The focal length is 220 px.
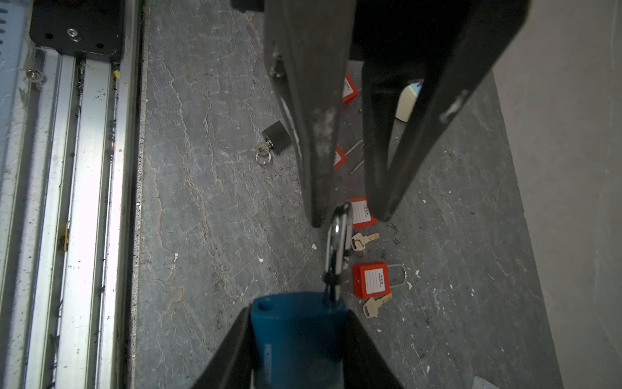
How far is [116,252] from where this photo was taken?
0.216m

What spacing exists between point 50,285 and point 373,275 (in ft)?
1.101

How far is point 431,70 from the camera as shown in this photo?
72 mm

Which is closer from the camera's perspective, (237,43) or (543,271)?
(237,43)

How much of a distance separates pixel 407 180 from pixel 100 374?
11.55 inches

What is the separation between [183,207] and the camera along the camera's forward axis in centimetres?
24.3

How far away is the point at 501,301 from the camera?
0.402m

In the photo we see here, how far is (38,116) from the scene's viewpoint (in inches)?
8.26

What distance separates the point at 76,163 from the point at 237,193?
0.512 ft

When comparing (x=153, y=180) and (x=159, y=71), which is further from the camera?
(x=159, y=71)

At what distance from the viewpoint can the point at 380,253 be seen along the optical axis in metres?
0.325

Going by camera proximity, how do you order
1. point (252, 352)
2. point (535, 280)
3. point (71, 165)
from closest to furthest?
point (252, 352) < point (71, 165) < point (535, 280)

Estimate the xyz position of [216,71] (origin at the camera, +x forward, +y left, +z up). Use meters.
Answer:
(0.282, 0.105, 0.147)

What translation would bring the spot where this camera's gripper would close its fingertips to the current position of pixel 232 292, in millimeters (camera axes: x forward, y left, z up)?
(150, 71, -53)

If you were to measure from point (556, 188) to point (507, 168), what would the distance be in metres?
0.085

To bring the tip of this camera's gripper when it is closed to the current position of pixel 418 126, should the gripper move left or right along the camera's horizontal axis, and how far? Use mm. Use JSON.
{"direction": "right", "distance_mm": 44}

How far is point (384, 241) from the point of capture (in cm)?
33.0

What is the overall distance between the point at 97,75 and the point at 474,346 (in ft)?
2.071

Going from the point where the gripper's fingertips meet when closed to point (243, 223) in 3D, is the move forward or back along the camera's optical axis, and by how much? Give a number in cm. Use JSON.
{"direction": "forward", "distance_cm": 16.7}

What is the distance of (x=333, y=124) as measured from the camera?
75 mm

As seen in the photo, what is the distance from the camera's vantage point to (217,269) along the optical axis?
24.3cm

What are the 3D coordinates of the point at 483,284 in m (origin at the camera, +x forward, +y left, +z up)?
(0.392, -0.333, -0.153)

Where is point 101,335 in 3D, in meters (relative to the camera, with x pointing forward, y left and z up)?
(0.202, 0.181, -0.123)

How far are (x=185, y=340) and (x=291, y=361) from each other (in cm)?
19.8

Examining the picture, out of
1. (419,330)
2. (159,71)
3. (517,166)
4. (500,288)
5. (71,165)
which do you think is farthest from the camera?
(517,166)

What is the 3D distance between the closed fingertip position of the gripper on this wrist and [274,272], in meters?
0.176

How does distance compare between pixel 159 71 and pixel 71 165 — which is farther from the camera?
pixel 159 71
